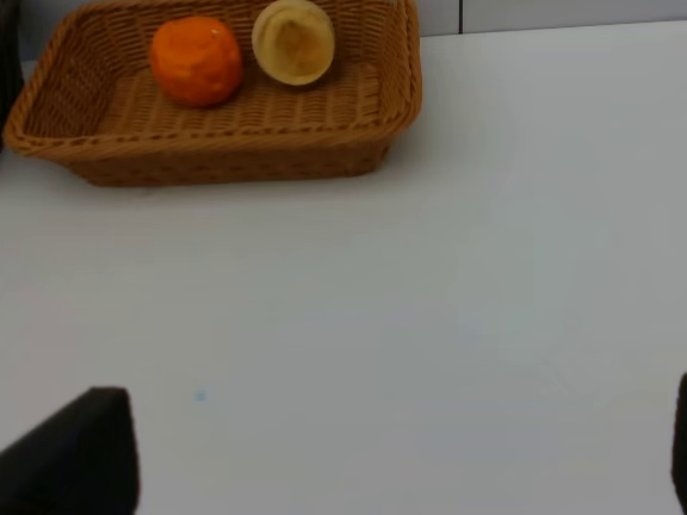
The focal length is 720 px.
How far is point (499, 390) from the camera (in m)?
0.402
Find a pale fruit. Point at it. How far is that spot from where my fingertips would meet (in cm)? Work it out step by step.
Where the fingertips would meet: pixel (407, 418), depth ≈ 12.0 cm
Pale fruit: pixel (295, 41), depth ≈ 56.2 cm
Forward = object depth - fingertip depth = 56.2 - 12.0 = 44.2 cm
Right of the fingertips ≈ -7.0 cm
Down from the fingertips ≈ -18.1 cm
Total distance = sqrt(forward^2 + right^2 + down^2) = sqrt(44.2^2 + (-7.0)^2 + (-18.1)^2) = 48.3 cm
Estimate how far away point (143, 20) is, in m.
0.604
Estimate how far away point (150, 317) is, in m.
0.458
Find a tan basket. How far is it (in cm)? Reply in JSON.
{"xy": [216, 140], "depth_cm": 47.4}
